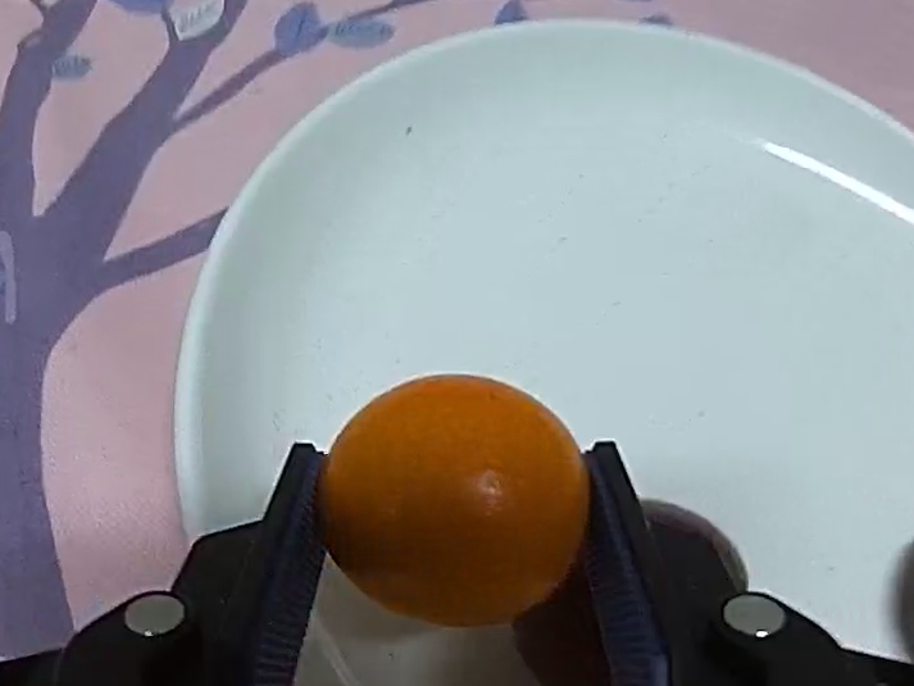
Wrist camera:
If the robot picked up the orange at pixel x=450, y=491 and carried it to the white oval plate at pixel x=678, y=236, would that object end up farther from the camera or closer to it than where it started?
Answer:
farther
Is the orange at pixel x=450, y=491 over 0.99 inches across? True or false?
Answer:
true
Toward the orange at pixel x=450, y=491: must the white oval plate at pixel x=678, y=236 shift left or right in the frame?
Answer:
left
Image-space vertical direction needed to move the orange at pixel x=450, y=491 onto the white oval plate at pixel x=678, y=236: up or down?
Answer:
up
